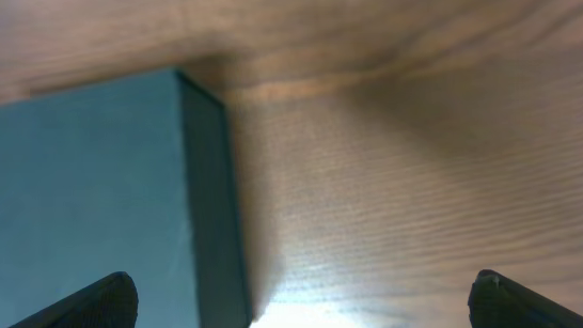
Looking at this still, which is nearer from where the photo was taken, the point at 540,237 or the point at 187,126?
the point at 187,126

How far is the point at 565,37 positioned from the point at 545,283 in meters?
0.178

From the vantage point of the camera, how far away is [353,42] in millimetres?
277

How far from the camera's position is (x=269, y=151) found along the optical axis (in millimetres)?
281

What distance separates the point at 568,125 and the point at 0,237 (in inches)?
15.21

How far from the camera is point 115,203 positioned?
20.4 cm

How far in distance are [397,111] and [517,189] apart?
10.2 centimetres

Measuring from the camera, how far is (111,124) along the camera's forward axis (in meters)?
0.210

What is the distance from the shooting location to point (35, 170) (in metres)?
0.217

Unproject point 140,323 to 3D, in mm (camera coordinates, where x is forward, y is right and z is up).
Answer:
(193, -85, -89)

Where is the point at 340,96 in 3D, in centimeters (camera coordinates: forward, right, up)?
(27.5, 3.9, 5.3)

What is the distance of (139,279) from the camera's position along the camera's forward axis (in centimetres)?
19.6

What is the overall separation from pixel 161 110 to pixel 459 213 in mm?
214

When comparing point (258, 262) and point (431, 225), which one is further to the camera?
point (258, 262)

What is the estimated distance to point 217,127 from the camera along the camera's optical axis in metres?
0.265

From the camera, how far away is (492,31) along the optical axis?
0.846ft

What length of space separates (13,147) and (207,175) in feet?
0.401

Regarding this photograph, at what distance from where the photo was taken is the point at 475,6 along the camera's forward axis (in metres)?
0.262

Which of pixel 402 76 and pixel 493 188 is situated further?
pixel 402 76

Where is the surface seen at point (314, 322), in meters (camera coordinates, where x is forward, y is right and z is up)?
(0.260, 0.018, -0.120)

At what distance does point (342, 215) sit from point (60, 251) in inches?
7.34
